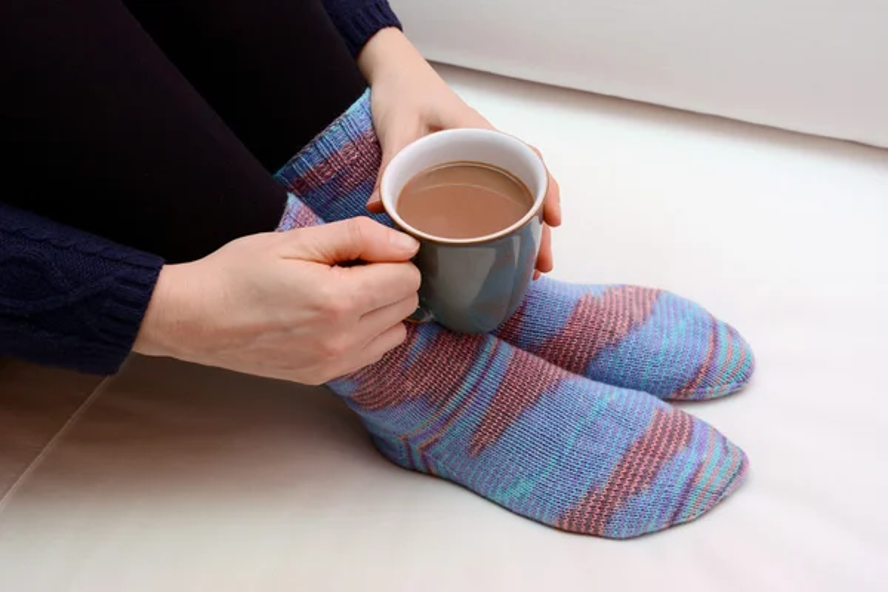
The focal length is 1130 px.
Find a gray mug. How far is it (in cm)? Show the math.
Position in the image: (475, 261)
Edge pixels: (465, 129), (477, 332)
Span in the image = √((477 - 465)² + (332 - 129)²) = 203 px
True span ≈ 11.0 cm
Depth = focal length · true span / span in the image = 1130 · 11.0 / 203 = 61.2 cm
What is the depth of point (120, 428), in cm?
76.3
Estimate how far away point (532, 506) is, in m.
0.725
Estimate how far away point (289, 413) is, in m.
0.776
